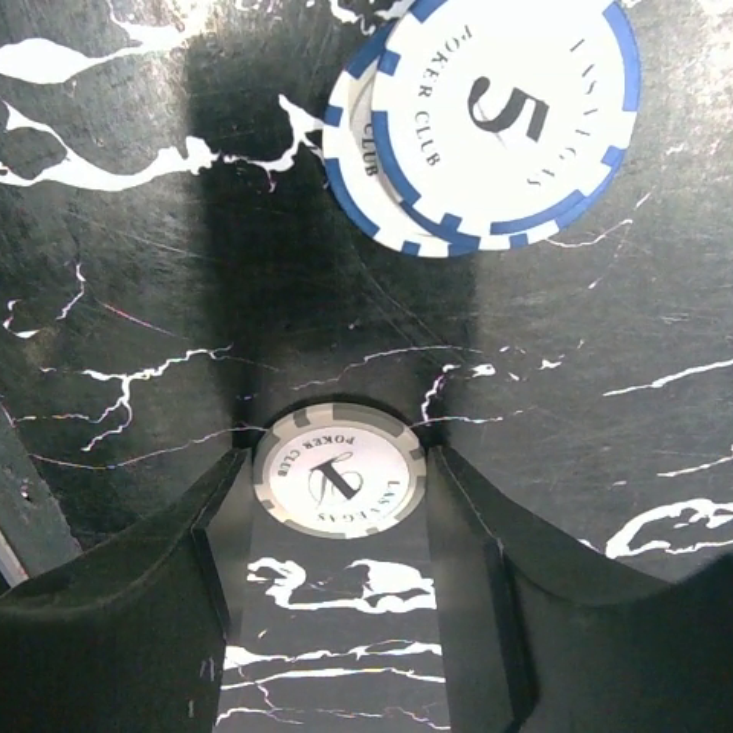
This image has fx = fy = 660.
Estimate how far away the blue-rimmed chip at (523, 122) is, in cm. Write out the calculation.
True size ~ 4.0 cm
Opposite edges: (373, 122), (634, 122)
Apparent size = 634 - 373 = 261 px
Depth = focal length * true size / apparent size = 660 * 4.0 / 261 = 10.1 cm
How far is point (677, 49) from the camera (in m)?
0.103
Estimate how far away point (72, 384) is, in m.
0.139
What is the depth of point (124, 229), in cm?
12.0
